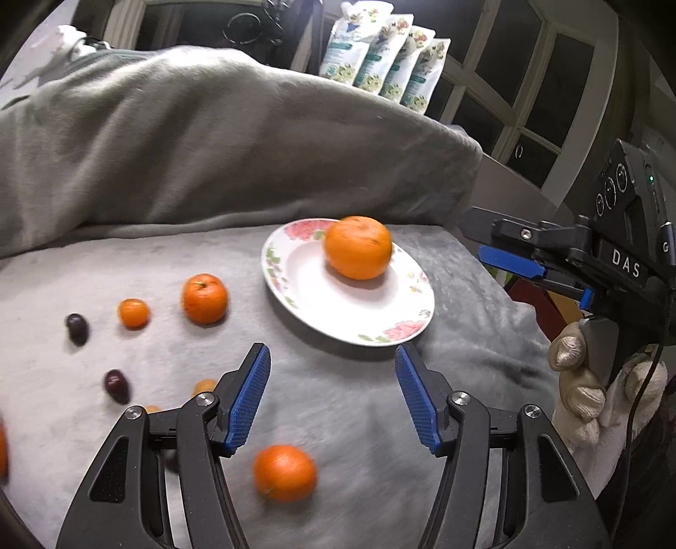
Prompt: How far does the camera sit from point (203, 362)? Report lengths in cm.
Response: 17.2 cm

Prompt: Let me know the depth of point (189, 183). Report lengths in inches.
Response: 9.6 in

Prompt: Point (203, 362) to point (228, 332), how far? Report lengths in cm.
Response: 3.4 cm

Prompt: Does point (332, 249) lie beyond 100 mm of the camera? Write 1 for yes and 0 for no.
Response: 1

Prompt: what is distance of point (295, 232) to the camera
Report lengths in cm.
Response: 28.5 cm

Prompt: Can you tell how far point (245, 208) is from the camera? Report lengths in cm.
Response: 30.9 cm

